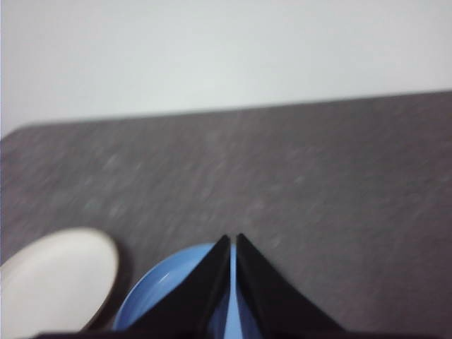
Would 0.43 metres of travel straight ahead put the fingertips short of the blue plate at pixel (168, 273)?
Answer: No.
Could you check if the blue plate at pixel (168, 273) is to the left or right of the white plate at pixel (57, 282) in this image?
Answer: right
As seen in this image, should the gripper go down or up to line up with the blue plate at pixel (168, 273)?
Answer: down
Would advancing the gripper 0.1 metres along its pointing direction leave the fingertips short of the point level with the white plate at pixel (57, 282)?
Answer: Yes.
